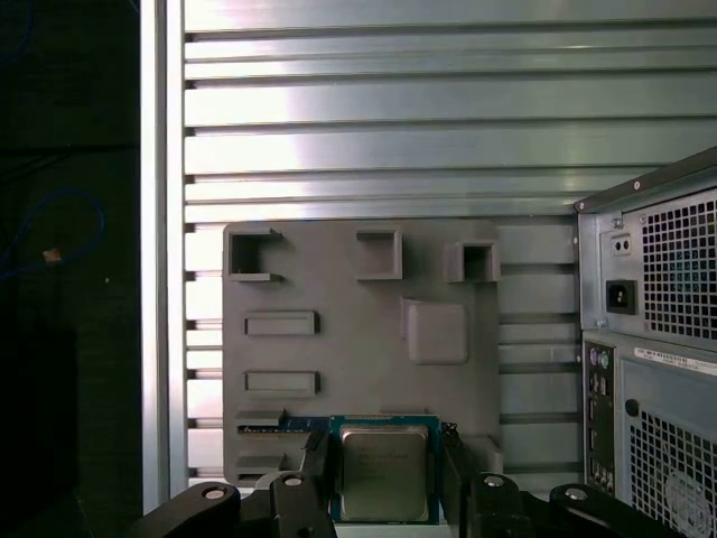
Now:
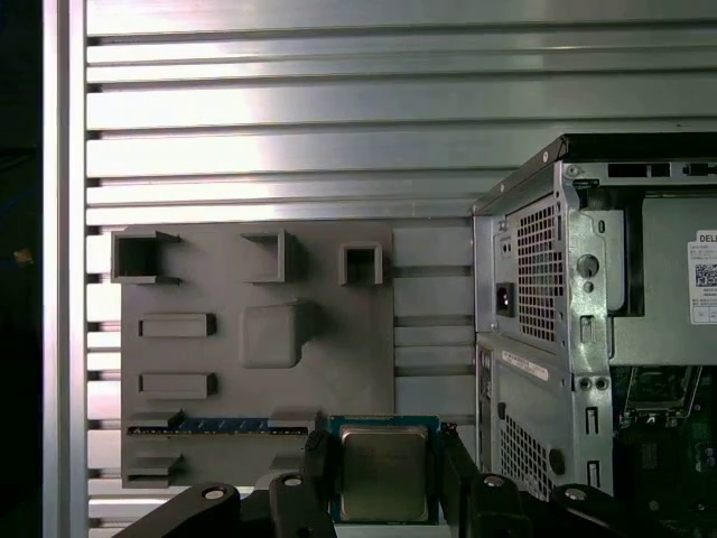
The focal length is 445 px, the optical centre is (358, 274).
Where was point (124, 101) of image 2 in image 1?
[222, 98]
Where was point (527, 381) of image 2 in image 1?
[682, 378]
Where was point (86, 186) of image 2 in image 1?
[184, 183]
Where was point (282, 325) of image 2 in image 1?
[455, 322]
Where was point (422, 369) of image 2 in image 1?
[525, 366]
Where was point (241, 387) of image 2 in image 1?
[345, 385]
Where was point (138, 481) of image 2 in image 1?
[246, 480]
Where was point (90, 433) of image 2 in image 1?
[190, 432]
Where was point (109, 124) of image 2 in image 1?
[207, 121]
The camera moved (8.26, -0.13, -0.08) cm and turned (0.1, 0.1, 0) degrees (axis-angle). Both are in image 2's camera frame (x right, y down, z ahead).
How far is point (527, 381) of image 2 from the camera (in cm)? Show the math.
Match in image 1: (682, 378)
Lens distortion: small
Without the rotation = (682, 378) rotated by (-0.1, -0.1, 0) degrees = (681, 379)
Parallax in x = 681 - 527 = 154 px
Pixels from centre = 681 - 358 = 323 px
Depth = (focal length * move right - pixels from centre * move ahead) / parallax = (445 * 8.26 - 323 * (-0.08)) / 154 = (3675.7 - (-25.84)) / 154 = 3701.54 / 154 = 24.0 cm
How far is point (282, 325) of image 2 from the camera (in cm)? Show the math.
Match in image 1: (455, 322)
Lens distortion: small
Without the rotation = (455, 322) rotated by (-0.1, -0.1, 0) degrees = (454, 323)
Parallax in x = 454 - 282 = 172 px
Pixels from centre = 454 - 358 = 96 px
Depth = (focal length * move right - pixels from centre * move ahead) / parallax = (445 * 8.26 - 96 * (-0.08)) / 172 = (3675.7 - (-7.68)) / 172 = 3683.38 / 172 = 21.4 cm
